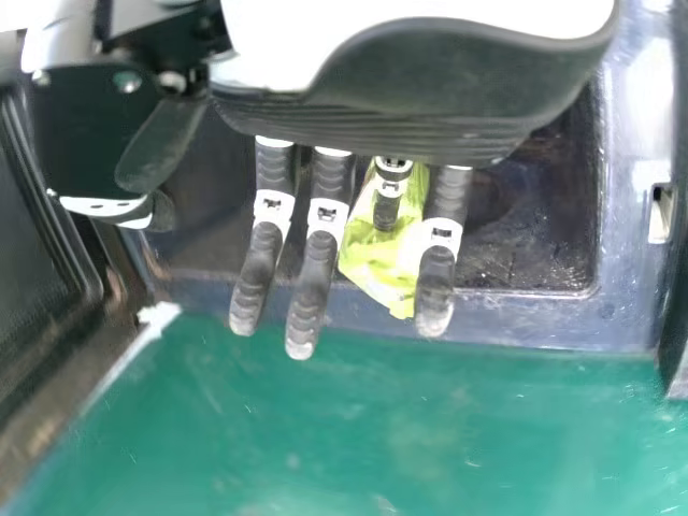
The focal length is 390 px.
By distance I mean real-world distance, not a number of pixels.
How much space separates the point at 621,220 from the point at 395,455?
0.483ft

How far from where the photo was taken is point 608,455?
5.25 inches

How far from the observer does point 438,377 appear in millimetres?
199

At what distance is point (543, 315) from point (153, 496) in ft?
0.736

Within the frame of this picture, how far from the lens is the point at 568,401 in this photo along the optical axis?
0.164 metres

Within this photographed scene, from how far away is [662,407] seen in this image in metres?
0.140

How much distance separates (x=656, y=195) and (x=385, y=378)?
16.4cm

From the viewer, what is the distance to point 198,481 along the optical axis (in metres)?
0.168

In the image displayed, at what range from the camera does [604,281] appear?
0.525 feet

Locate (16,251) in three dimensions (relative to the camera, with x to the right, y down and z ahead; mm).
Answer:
(-231, 13, 202)

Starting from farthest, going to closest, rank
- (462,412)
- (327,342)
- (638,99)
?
(327,342)
(462,412)
(638,99)

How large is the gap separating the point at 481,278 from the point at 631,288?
0.253ft

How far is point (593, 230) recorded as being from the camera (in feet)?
0.521

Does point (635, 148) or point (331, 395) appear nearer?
point (635, 148)

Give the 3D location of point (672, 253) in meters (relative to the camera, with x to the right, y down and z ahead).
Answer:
(0.138, 0.009, 0.138)

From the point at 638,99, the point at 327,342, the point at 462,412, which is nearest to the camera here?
the point at 638,99

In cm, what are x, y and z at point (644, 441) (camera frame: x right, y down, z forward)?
(12.9, 9.4, 13.1)

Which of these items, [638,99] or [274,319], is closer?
[638,99]

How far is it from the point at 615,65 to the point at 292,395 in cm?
22.7

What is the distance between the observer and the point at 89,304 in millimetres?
244

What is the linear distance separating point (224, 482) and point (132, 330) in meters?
0.161

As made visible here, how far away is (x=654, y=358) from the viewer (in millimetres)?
161

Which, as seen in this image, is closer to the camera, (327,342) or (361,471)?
(361,471)
